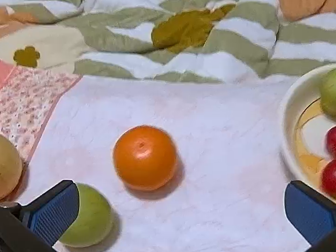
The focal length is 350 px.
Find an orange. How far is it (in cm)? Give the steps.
Location: (145, 158)
Edge pixels: (137, 126), (154, 191)
Span in the image = √((154 − 137)² + (191 − 126)²) = 67 px
Actual span ≈ 5.9 cm
Distance = focal length × actual span / span in the image = 350 × 5.9 / 67 = 30.8 cm
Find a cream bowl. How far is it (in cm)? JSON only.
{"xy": [291, 114], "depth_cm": 33.5}
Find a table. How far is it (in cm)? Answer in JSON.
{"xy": [212, 235], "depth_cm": 27.6}
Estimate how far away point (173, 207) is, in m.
0.299
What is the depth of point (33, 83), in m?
0.460
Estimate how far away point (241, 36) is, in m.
0.704
